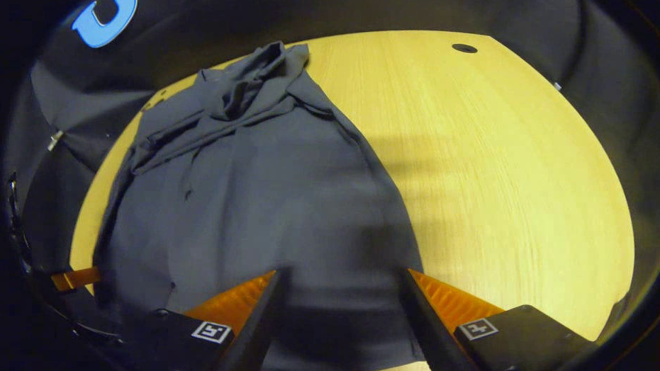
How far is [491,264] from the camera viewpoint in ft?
0.463

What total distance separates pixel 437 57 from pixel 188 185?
1.590 ft

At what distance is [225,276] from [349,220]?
0.128 meters

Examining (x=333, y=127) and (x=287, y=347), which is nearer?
(x=287, y=347)

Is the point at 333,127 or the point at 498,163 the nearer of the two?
the point at 498,163

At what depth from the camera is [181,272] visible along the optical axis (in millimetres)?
181

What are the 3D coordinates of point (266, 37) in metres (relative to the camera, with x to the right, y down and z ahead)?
(-0.172, -0.434, 0.455)

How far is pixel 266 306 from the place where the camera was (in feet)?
0.330

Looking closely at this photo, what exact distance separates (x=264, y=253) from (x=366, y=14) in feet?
1.927

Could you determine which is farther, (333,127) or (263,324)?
(333,127)

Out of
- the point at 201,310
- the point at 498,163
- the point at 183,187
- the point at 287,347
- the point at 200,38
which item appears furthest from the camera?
the point at 200,38

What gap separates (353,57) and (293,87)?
0.184m

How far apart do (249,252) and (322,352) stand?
116mm

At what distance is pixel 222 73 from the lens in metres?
0.448

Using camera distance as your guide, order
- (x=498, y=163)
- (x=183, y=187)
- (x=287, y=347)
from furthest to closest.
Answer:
(x=183, y=187)
(x=498, y=163)
(x=287, y=347)

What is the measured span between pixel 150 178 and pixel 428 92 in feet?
1.546

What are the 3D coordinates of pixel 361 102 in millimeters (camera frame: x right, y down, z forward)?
(42, -129, 288)

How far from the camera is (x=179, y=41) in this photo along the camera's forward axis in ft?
1.305

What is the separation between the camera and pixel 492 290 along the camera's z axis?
5.05 inches

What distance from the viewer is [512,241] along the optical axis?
0.146 metres

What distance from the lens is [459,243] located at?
16.0 cm

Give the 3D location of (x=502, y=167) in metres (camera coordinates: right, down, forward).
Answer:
(0.182, -0.021, 0.189)

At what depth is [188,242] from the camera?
19.7 cm
